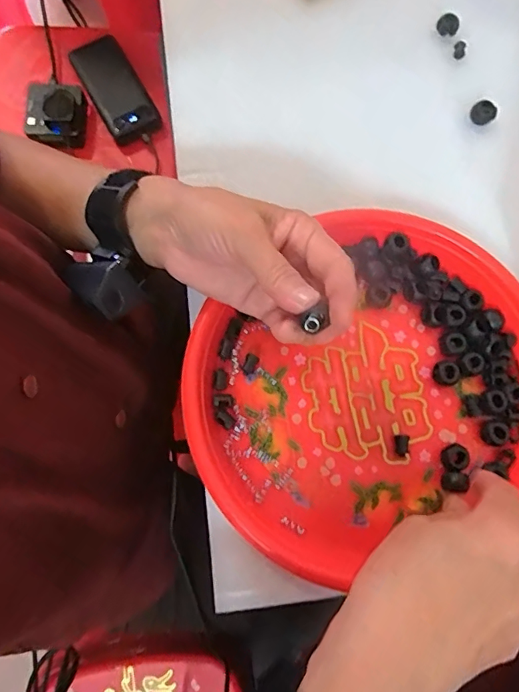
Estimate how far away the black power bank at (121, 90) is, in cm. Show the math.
Endpoints: (88, 42), (141, 137)
Actual span ~ 15.1 cm
Span in the image = sqrt((141 - 88)**2 + (137 - 42)**2) = 109 px
Focal length ~ 490 px
Depth = focal length * actual span / span in the image = 490 * 15.1 / 109 = 67.9 cm
